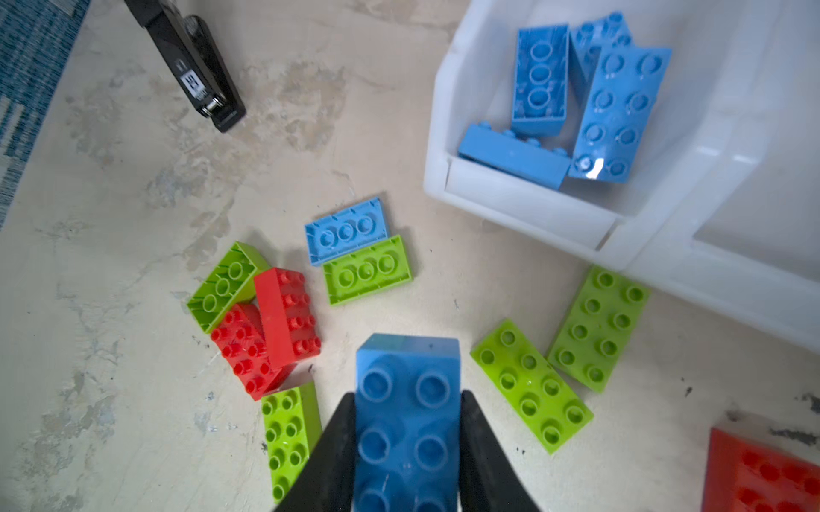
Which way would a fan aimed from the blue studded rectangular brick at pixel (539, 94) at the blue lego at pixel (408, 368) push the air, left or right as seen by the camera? left
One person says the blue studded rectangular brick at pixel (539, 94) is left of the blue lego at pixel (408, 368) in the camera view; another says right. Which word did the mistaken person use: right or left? left
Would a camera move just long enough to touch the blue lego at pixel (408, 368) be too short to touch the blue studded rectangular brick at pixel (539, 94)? yes
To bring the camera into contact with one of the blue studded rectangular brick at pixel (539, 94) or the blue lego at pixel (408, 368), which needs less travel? the blue lego
